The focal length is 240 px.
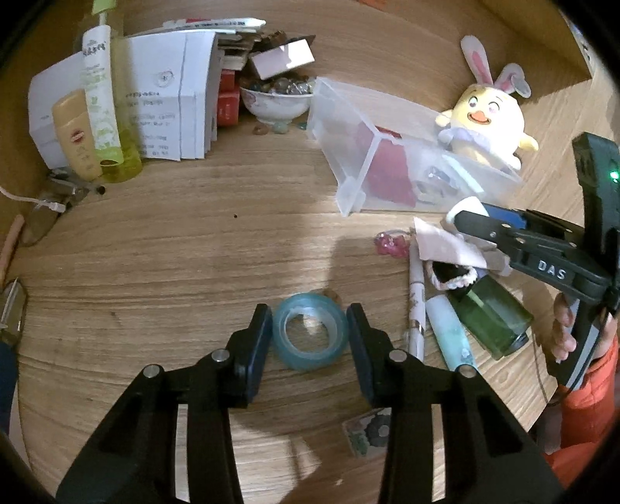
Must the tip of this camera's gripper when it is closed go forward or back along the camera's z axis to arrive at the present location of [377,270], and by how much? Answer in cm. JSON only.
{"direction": "forward", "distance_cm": 4.0}

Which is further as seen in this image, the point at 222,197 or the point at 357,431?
the point at 222,197

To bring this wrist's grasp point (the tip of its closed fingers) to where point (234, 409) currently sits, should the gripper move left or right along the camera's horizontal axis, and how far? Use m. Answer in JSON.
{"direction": "left", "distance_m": 0.038}

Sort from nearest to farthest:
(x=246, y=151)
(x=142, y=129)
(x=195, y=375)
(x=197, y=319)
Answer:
(x=195, y=375), (x=197, y=319), (x=142, y=129), (x=246, y=151)

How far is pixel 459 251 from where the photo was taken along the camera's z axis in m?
0.15

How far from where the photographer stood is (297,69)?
0.942ft

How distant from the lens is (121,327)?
0.347ft

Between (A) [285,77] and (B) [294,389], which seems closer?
(B) [294,389]

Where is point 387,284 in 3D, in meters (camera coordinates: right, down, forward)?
(0.056, 0.024, 0.164)

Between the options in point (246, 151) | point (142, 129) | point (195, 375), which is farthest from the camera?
point (246, 151)

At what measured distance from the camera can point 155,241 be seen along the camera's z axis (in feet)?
0.48

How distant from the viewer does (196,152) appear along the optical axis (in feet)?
0.67

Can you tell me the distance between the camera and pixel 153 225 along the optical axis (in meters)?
0.15

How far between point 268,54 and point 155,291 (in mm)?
275

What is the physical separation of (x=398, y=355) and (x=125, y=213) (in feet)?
0.70

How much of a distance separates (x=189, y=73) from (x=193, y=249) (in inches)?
5.93

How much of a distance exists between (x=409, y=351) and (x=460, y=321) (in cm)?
4.8

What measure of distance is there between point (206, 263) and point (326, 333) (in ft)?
0.29

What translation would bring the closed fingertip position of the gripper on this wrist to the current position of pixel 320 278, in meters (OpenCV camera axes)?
(0.007, -0.017, 0.026)

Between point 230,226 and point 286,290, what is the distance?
6.6cm

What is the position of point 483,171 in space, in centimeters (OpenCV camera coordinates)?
(17.4, -8.0, 18.3)

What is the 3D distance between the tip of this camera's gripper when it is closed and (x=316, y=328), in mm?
12

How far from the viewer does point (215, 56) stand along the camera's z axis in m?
0.15

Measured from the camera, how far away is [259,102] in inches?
9.48

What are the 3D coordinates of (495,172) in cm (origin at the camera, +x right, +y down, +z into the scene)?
(19.6, -8.3, 18.6)

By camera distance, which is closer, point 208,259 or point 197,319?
point 197,319

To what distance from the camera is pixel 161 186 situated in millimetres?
181
